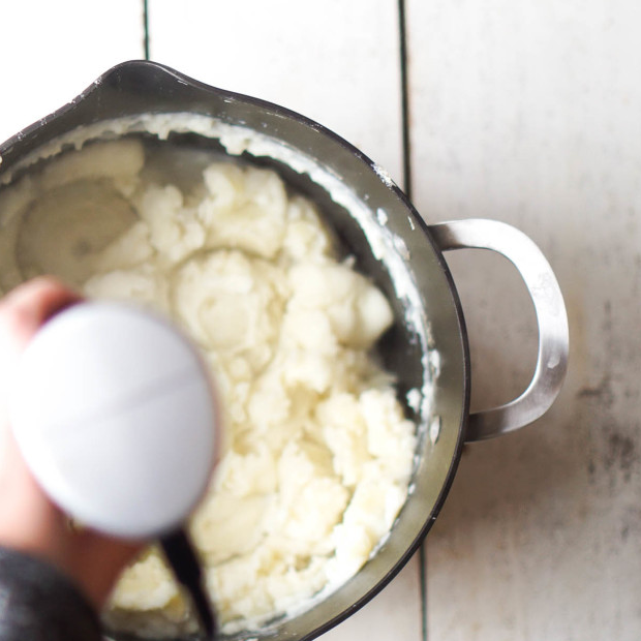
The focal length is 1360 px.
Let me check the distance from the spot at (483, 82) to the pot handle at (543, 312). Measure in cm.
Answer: 12.6cm
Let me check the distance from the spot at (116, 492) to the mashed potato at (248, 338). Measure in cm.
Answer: 16.5cm
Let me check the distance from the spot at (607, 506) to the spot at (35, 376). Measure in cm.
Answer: 27.9cm
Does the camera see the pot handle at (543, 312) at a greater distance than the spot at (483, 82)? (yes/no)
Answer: no
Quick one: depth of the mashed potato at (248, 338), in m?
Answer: 0.512m
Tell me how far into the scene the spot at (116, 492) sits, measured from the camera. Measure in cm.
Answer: 35.7cm
